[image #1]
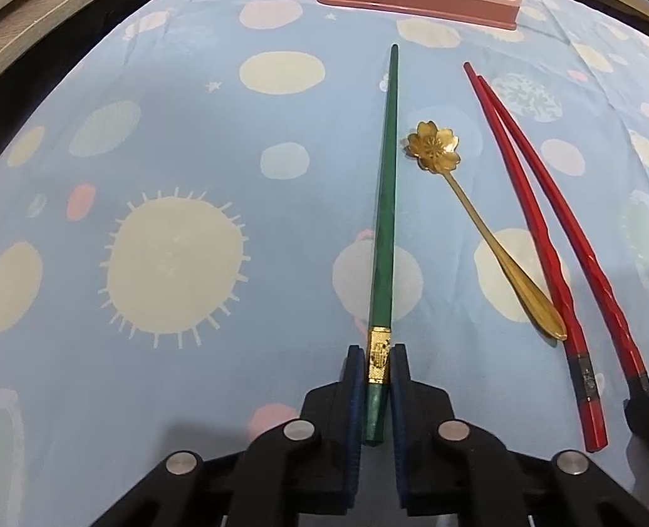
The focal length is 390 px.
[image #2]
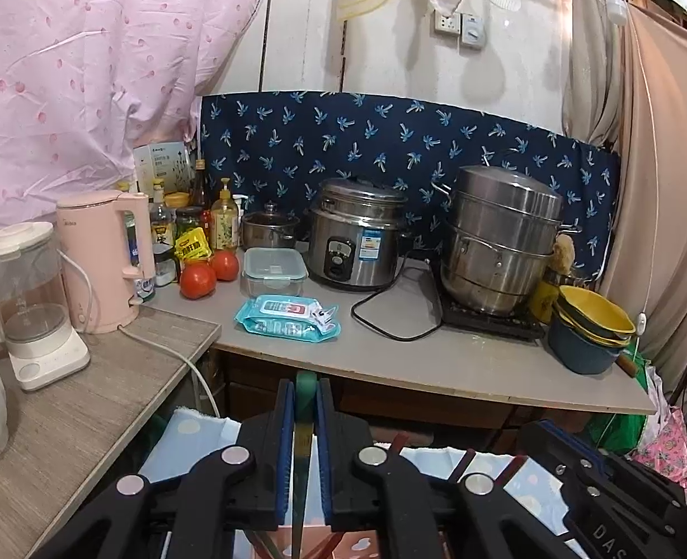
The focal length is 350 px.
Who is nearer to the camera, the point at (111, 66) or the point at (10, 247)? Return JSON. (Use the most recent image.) {"value": "point at (10, 247)"}
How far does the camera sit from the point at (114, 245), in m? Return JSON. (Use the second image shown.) {"value_m": 0.492}
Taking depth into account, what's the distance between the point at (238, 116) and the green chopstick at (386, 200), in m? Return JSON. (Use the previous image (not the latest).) {"value_m": 0.094}
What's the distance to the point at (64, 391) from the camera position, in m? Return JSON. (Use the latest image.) {"value_m": 0.362}
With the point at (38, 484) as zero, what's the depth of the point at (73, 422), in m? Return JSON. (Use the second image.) {"value_m": 0.103}
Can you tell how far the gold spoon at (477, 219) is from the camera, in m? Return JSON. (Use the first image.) {"value_m": 0.161}
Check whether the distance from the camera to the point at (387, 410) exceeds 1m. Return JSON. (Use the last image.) {"value": false}
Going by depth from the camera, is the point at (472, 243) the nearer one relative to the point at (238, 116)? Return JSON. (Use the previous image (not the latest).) {"value": true}
